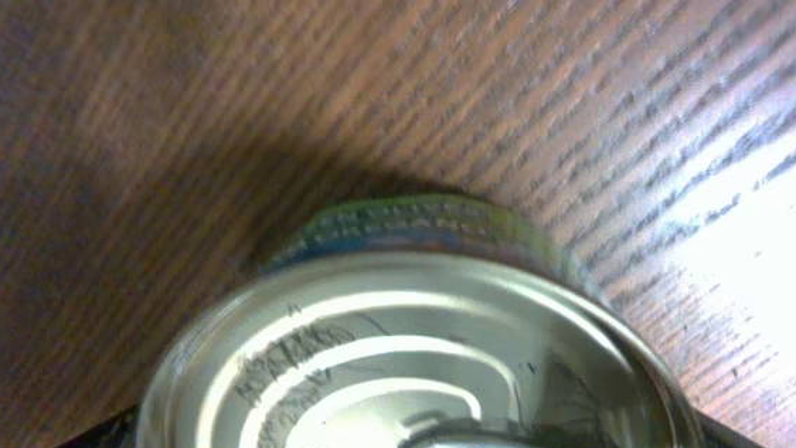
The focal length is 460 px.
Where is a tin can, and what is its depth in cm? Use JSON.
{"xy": [411, 376], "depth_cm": 5.8}
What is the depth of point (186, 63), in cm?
7.5
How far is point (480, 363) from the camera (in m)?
0.057
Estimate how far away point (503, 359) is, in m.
0.057
